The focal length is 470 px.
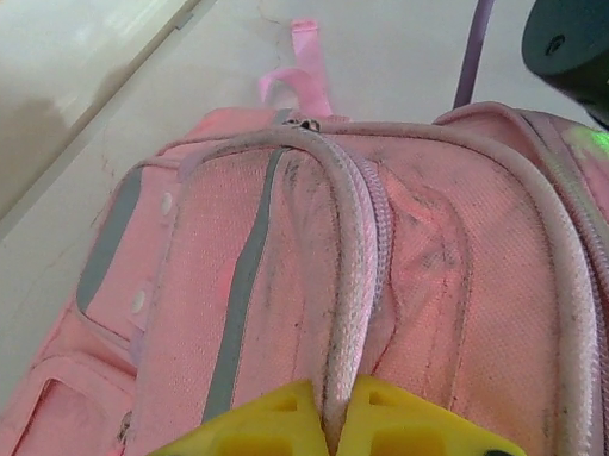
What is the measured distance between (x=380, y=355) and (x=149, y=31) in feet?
1.652

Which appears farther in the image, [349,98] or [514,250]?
[349,98]

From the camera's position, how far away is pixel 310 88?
1.393 ft

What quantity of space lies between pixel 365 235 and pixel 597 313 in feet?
0.163

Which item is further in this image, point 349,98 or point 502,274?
point 349,98

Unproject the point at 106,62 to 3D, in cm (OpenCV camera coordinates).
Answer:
(-20.0, -16.8, 48.2)

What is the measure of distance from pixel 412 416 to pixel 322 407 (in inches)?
0.60

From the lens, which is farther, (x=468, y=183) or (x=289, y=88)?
(x=289, y=88)

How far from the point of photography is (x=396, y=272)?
104 mm

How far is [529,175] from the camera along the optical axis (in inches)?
4.03

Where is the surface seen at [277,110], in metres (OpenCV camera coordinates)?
(-0.024, -0.104, 0.413)

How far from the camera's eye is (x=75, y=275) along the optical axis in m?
0.405

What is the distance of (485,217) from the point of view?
10.4 centimetres

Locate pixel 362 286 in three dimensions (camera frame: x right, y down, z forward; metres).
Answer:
(0.011, 0.011, 0.089)

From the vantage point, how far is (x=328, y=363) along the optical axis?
3.33 inches

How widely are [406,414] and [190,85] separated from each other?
445 mm

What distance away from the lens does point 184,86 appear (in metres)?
0.466

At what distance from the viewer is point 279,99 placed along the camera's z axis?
429mm

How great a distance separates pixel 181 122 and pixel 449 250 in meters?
0.390

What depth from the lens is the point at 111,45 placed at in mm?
478

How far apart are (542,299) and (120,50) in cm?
50.2
